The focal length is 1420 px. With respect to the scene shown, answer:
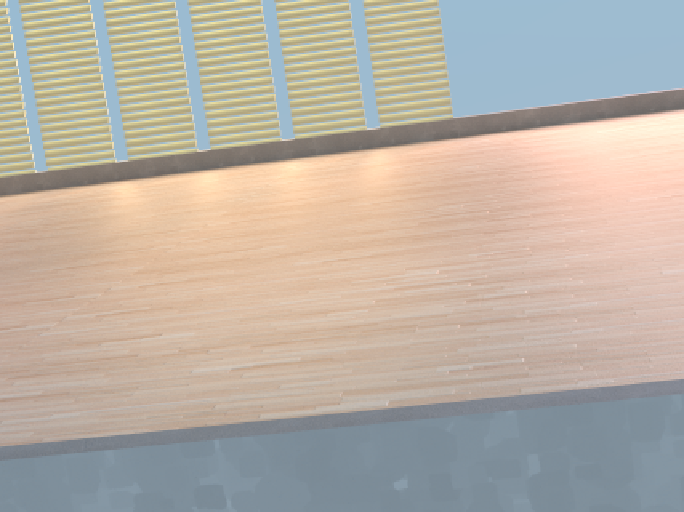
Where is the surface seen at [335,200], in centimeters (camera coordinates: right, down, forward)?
(-3, -29, 739)

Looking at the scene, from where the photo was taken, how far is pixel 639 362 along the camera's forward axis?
3.31 m

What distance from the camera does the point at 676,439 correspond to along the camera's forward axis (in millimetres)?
2531

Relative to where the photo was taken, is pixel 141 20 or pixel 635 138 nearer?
pixel 635 138

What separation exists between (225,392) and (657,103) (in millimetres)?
7055

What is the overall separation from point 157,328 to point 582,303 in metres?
1.38

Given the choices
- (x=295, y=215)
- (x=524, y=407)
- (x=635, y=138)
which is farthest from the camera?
(x=635, y=138)

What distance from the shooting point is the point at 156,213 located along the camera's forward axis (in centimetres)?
800

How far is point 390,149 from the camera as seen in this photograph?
10.0 m

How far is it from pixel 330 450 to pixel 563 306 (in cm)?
157

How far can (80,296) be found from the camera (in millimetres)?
5430

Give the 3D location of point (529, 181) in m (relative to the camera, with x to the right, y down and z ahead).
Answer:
(0.93, -0.37, 7.05)

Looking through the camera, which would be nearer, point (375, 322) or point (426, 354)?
point (426, 354)

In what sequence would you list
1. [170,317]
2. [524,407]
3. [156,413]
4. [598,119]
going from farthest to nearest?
[598,119] > [170,317] > [156,413] > [524,407]

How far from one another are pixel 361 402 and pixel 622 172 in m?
3.91

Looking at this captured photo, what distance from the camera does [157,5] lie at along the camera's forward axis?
34.2 feet

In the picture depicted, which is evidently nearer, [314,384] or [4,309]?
[314,384]

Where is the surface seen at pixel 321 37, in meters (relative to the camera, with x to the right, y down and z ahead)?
(-0.15, -1.59, 10.30)

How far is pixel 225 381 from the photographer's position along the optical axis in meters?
3.71

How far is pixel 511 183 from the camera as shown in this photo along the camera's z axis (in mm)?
7085

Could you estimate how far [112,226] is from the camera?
25.1 feet

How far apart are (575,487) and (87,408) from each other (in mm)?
1501

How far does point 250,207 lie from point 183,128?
305cm
